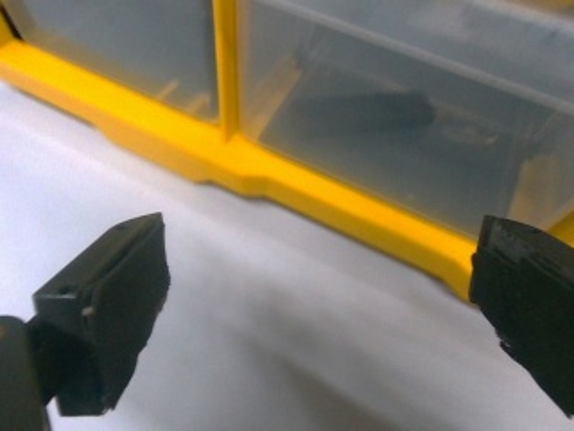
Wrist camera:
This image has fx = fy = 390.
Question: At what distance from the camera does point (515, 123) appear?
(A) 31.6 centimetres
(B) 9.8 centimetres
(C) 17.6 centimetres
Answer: B

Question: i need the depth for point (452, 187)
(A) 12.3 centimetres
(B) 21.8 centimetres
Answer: A

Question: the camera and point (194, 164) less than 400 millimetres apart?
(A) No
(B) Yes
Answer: B

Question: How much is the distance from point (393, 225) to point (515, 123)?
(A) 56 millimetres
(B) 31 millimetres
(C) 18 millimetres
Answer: A

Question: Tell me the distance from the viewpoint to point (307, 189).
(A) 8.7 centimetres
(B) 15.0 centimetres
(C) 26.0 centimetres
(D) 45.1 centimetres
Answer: B

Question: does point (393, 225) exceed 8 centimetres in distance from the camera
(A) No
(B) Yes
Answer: B

